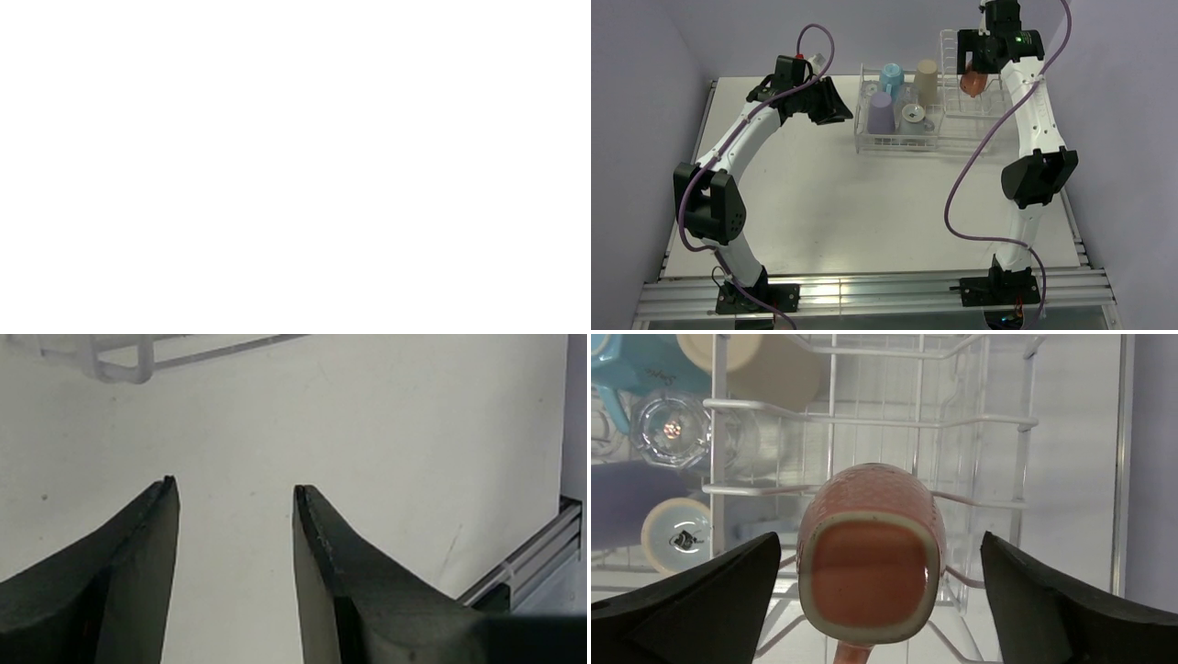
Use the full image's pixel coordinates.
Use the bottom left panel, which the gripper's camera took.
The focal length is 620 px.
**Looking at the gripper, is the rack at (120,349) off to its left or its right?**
Left

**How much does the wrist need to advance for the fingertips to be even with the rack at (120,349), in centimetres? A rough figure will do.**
16 centimetres

